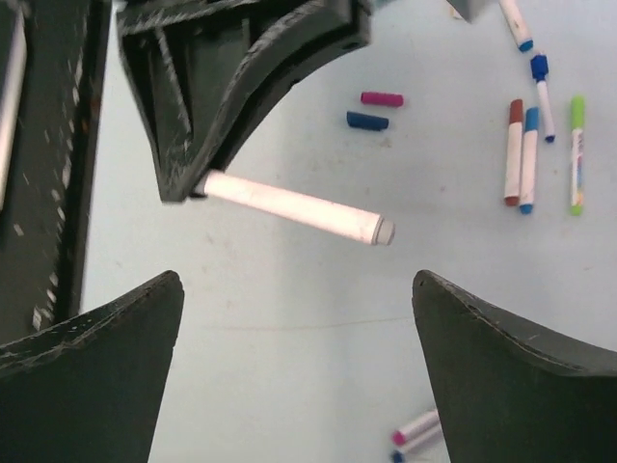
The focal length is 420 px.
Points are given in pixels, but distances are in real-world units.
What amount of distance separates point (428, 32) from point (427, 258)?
0.259 metres

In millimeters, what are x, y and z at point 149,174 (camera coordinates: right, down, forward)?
(-138, -50, 358)

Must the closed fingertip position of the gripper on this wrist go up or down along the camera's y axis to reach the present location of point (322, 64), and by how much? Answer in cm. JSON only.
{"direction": "up", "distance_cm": 9.5}

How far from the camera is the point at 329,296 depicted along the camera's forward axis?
0.358 m

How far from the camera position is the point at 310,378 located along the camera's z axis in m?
0.337

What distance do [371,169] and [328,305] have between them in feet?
0.452

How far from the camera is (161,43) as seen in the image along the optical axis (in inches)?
6.88

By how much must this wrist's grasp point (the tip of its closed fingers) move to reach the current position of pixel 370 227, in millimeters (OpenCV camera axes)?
(30, -20, 20)

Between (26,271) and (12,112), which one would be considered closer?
(26,271)

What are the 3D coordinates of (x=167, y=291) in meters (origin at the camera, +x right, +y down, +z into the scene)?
(-0.046, 0.019, 0.133)

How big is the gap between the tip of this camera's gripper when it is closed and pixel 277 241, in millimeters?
215

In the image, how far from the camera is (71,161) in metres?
0.347

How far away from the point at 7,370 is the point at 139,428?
0.052 meters

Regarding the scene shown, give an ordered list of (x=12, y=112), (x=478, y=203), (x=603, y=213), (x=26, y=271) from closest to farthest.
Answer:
(x=26, y=271) → (x=12, y=112) → (x=478, y=203) → (x=603, y=213)

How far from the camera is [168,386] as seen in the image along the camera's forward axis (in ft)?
1.032

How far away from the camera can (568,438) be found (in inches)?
2.53

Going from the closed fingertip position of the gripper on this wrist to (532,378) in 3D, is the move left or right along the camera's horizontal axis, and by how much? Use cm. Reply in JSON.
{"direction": "right", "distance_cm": 4.4}

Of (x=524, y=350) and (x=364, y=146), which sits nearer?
(x=524, y=350)

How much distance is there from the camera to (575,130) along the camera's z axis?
0.455 metres

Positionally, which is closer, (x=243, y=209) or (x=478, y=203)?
(x=243, y=209)

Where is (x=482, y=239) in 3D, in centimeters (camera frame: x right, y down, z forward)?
(16.7, 0.8, 40.2)

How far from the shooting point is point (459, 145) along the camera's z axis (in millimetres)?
428

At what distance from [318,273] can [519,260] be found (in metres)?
0.199

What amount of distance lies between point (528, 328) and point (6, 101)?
0.423 m

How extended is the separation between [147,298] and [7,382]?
0.055 m

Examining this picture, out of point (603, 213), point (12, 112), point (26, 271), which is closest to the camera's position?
point (26, 271)

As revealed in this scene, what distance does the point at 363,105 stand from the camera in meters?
0.419
